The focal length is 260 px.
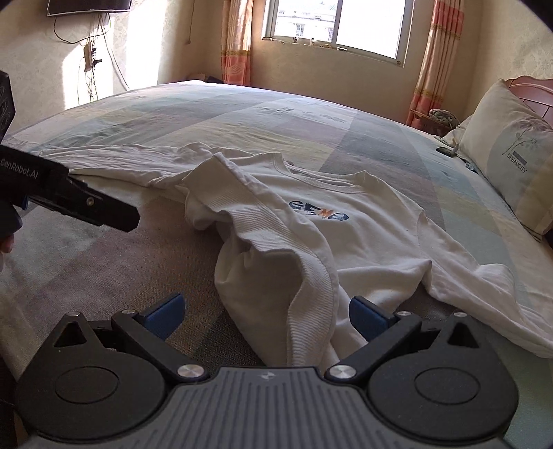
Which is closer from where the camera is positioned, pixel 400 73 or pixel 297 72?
pixel 400 73

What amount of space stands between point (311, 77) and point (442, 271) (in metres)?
2.440

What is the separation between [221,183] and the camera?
0.247 m

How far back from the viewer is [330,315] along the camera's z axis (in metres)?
0.164

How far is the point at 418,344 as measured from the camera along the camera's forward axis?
75 millimetres

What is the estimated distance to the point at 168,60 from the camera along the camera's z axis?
188.4 cm

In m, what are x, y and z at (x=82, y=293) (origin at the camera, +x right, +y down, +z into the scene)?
(-0.171, 0.051, 0.189)

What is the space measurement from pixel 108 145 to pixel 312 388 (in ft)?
1.869

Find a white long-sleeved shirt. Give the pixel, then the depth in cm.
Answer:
[345, 221], 28.4 cm

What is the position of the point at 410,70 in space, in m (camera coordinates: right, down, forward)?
(1.284, -1.517, 1.700)

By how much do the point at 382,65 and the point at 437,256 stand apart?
2.344m

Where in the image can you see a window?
(331, 24)

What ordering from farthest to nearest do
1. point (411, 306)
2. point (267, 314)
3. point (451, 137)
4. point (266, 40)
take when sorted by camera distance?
point (266, 40) → point (451, 137) → point (411, 306) → point (267, 314)

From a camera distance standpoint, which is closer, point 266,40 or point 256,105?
point 256,105

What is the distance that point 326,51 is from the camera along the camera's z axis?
1.914 meters

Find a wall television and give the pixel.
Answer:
(90, 5)

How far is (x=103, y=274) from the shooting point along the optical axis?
0.209 m

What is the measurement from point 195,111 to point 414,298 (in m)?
0.757

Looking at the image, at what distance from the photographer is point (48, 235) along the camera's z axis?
234 mm

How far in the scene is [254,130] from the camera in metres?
0.582
